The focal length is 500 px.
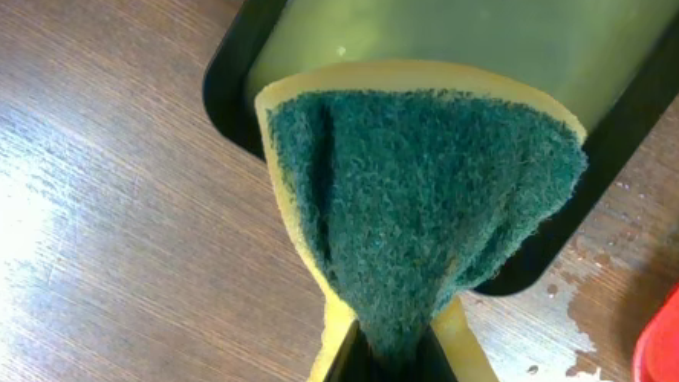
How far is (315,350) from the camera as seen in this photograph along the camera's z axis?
1.006 feet

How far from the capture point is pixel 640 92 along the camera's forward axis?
231mm

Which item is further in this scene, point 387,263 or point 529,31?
point 529,31

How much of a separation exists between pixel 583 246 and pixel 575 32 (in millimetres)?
120

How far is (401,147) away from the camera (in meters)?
0.076

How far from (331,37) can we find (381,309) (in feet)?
0.670

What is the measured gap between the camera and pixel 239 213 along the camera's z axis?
0.953 ft

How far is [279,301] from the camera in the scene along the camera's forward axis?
301mm

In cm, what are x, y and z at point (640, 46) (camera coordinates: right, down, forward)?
(15.7, -7.5, 23.9)

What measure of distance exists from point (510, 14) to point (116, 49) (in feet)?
0.685

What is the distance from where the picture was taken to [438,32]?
0.823ft

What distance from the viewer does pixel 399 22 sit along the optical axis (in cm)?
25.2

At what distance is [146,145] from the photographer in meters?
0.287

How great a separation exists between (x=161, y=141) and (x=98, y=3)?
7.8cm

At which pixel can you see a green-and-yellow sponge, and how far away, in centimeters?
(424, 197), 7.6 centimeters

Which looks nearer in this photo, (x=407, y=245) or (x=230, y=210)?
(x=407, y=245)

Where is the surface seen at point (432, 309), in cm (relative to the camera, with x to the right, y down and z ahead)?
(1.5, 1.9, 8.0)

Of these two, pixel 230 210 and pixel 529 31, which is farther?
pixel 230 210
